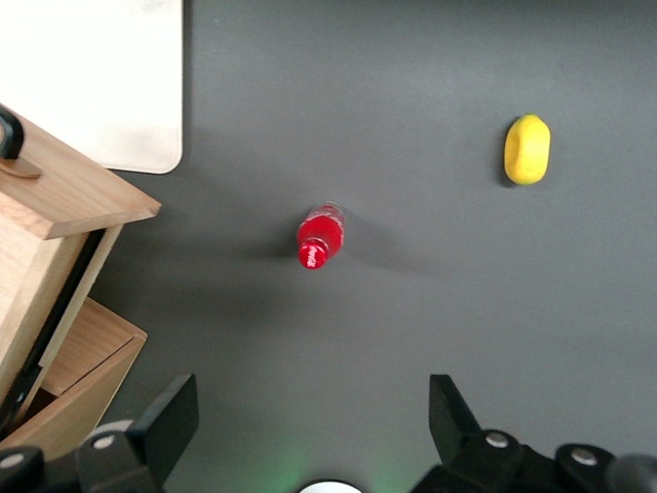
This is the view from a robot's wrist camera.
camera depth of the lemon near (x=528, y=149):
19 inches.
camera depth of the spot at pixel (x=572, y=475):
3 inches.
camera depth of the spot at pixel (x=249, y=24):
20 inches.
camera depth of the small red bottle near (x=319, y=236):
16 inches.
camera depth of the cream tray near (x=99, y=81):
21 inches.
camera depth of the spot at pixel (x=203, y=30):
20 inches.
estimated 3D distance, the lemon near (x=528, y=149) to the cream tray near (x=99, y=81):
22 inches.
